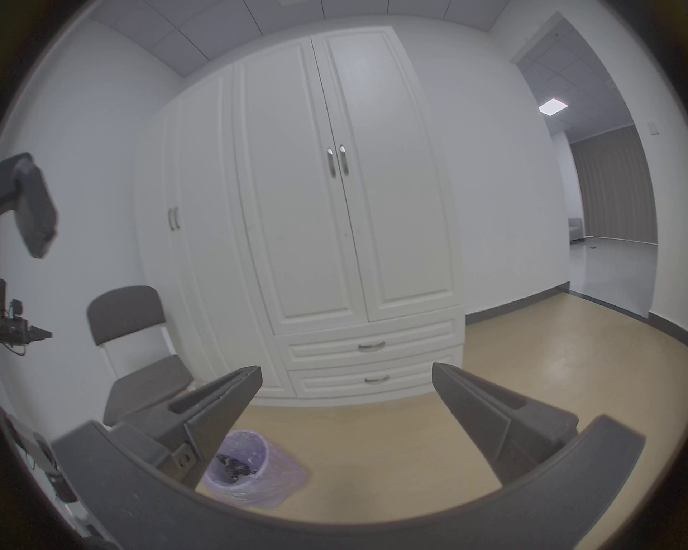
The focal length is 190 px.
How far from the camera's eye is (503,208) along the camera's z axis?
3.460 ft

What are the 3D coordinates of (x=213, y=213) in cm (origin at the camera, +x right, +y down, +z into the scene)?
(-54.1, -25.7, 65.6)

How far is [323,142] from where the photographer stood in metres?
0.582

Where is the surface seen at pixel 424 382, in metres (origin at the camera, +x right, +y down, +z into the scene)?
(0.376, 0.495, 0.746)

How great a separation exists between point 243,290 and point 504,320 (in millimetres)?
1726

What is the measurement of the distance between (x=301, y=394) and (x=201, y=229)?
2.907ft

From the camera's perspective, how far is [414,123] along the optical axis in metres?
0.545

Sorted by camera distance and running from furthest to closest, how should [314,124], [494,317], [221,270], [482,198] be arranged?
[494,317]
[482,198]
[221,270]
[314,124]

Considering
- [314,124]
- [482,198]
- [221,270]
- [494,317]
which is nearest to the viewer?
[314,124]

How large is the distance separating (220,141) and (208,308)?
29.42 inches

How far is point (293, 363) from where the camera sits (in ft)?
2.489

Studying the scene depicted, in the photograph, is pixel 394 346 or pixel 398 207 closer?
pixel 398 207

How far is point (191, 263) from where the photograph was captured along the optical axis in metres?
0.705

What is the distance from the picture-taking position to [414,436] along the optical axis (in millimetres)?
562

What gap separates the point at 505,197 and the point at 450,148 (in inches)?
21.51

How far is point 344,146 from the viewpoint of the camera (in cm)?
58.2

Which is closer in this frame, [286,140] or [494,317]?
[286,140]

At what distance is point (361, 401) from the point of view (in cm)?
79.2

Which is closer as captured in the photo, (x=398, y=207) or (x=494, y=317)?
(x=398, y=207)

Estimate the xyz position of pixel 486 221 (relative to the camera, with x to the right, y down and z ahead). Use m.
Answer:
(1.013, -0.382, 1.087)

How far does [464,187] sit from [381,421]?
1.445 metres

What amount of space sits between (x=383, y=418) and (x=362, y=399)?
0.451ft

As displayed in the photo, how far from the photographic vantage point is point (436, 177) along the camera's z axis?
1.915ft
